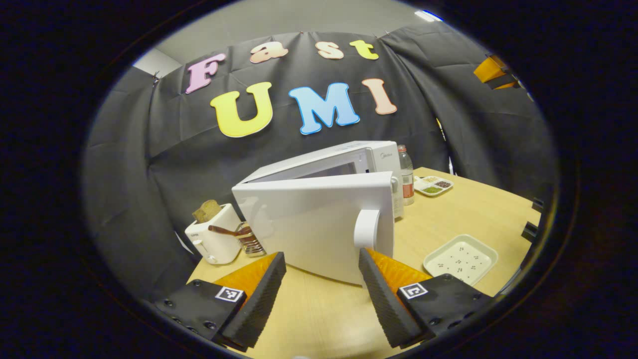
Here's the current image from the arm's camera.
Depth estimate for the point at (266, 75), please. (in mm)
Approx. 720 mm
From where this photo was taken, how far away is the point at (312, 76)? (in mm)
Approx. 789 mm
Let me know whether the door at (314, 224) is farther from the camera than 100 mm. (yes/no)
Yes
